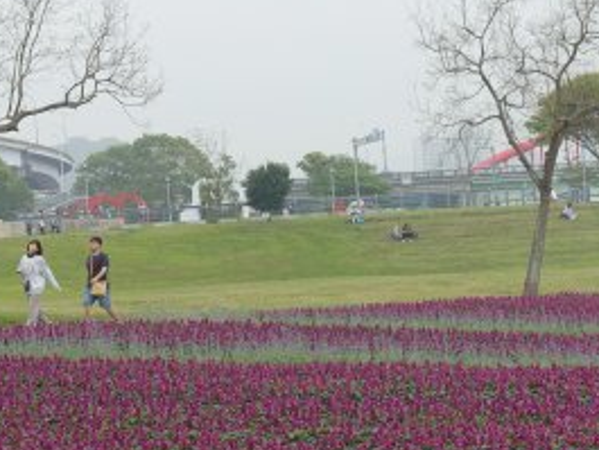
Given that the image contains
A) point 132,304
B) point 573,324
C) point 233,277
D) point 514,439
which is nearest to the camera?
point 514,439

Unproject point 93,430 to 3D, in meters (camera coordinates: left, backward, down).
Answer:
(1.89, -13.15, 1.90)

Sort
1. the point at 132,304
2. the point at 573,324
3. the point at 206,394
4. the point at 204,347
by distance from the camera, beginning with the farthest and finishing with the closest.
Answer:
the point at 132,304 → the point at 573,324 → the point at 204,347 → the point at 206,394

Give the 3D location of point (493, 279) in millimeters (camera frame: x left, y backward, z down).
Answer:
(-7331, -52667, 2052)

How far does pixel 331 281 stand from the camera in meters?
55.3

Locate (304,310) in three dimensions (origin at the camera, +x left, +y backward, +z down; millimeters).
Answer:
(-101, -29662, 1810)

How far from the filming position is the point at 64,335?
22059 millimetres

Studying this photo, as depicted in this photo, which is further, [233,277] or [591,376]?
[233,277]

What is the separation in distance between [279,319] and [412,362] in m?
8.86

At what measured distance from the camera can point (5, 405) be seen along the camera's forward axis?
48.6 ft

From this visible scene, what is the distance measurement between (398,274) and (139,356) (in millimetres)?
44052

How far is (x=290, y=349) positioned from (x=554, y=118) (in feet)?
64.6

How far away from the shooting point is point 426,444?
12.1 meters

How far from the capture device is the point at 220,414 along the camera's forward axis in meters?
13.8

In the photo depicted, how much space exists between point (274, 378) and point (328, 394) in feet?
4.54

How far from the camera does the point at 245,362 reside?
723 inches

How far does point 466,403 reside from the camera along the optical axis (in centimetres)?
1408

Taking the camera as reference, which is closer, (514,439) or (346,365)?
(514,439)

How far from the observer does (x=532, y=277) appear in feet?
120

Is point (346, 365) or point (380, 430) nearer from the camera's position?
point (380, 430)

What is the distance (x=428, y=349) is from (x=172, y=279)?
42705 millimetres

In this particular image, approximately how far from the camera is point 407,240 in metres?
76.5

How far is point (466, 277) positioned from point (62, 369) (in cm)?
3867
